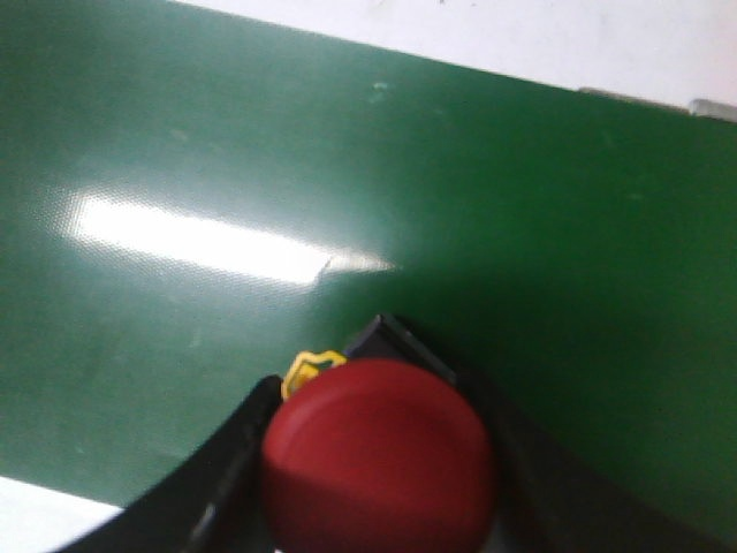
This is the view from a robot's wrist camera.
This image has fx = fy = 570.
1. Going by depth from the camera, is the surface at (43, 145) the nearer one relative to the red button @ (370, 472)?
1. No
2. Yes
1.
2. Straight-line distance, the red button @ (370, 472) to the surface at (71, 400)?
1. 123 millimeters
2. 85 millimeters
1.
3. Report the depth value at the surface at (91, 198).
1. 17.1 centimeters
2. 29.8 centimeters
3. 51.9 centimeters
1.
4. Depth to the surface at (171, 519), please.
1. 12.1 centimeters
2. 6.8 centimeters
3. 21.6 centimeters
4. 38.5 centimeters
2.
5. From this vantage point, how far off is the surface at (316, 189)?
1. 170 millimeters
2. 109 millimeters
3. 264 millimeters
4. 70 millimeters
1.
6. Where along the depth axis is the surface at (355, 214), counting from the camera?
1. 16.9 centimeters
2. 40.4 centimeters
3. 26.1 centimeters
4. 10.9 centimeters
1.
